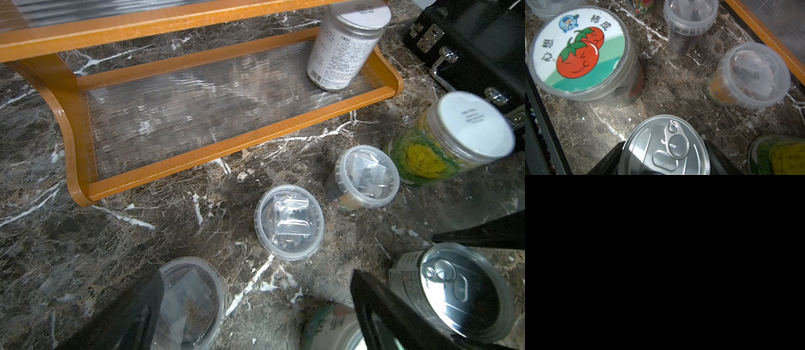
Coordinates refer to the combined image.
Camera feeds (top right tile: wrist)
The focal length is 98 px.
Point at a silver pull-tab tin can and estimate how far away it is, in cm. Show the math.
Pixel: (664, 145)
Opposite edges: (625, 144), (704, 144)
Apparent size = 704 − 625 = 79 px
True size ≈ 6.3 cm
Distance = focal length × true size ÷ apparent size = 98 × 6.3 ÷ 79 = 7.8 cm
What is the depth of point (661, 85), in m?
0.167
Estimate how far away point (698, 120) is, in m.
0.154
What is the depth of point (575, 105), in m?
0.157
